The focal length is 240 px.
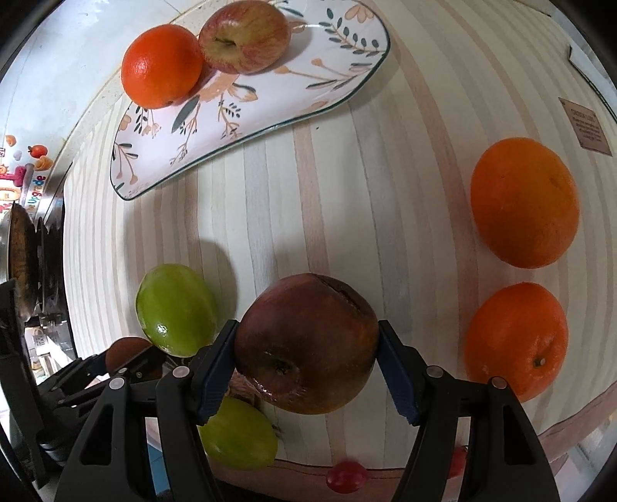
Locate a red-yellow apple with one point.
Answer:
[244,37]

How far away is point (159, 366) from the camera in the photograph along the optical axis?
0.153 meters

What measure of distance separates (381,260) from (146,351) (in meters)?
0.181

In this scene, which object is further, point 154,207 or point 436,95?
point 154,207

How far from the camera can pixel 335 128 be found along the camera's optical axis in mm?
132

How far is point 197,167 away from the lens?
16.6 cm

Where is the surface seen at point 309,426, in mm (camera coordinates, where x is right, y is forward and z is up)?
(3, 142, -117)

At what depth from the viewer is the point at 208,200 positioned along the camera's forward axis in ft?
0.531

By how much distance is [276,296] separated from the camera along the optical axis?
0.097 m

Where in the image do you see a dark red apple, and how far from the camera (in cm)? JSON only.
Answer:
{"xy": [306, 343], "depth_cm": 8.5}

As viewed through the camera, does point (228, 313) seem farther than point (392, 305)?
Yes

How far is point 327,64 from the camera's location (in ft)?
0.403

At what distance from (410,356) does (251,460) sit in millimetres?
123

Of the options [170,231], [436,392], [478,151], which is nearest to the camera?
[436,392]

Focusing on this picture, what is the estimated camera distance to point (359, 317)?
0.315 feet

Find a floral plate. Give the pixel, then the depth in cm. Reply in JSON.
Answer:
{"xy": [246, 119], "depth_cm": 14.2}

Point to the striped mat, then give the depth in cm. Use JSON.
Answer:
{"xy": [347, 201], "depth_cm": 13.2}

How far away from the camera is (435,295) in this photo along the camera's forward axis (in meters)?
0.117

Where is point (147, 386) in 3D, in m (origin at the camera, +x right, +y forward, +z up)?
(-0.059, 0.065, -0.046)

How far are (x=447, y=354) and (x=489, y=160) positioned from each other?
10.7cm

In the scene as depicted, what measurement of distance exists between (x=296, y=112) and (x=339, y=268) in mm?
94
